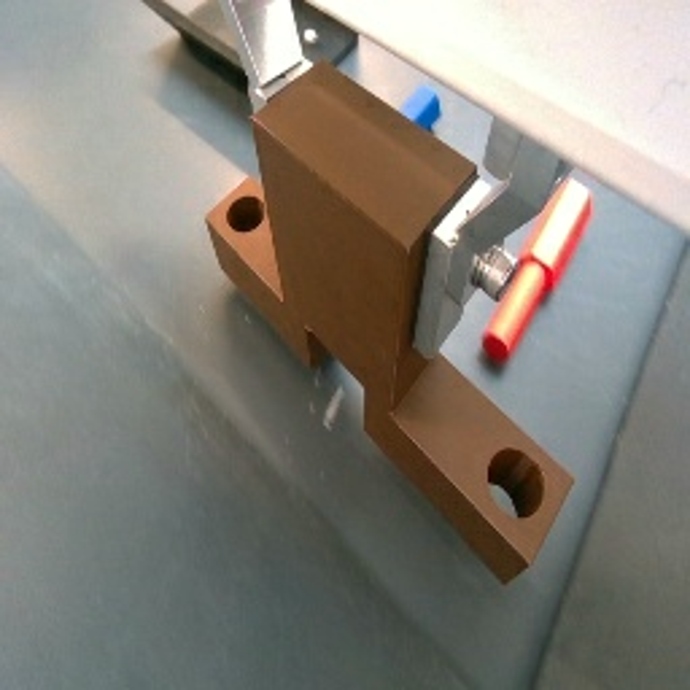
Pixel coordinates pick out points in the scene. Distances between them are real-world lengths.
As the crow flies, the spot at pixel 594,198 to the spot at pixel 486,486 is 19.6 cm.
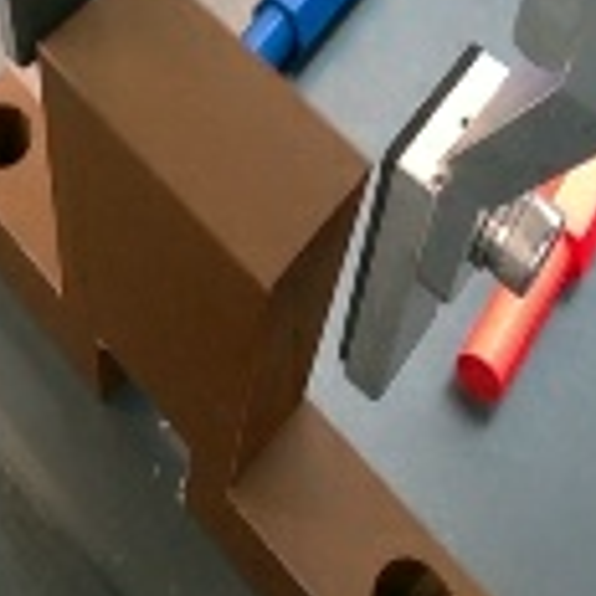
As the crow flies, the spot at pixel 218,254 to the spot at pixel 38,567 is 8.5 cm.
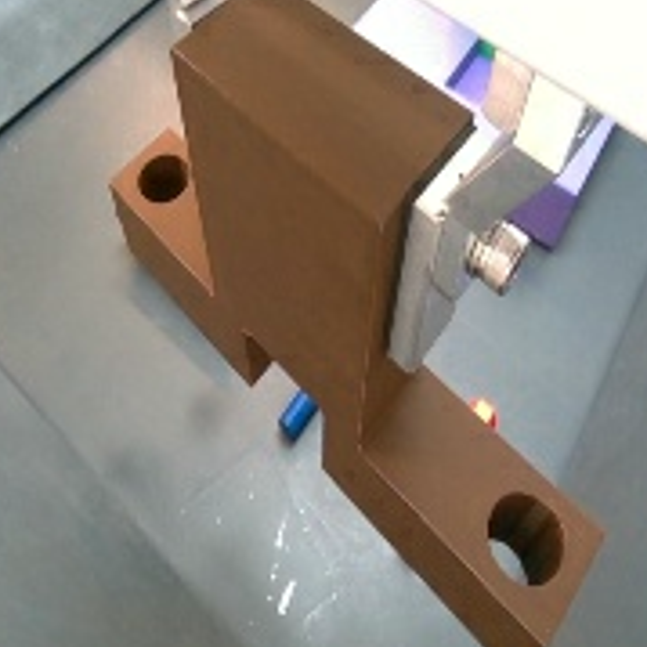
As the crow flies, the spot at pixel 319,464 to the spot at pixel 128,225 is 23.8 cm.
